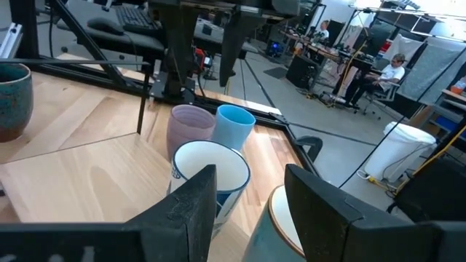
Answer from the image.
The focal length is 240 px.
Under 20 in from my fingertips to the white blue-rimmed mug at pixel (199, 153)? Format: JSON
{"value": true}
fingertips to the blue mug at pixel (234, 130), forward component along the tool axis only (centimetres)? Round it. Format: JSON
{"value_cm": 38}
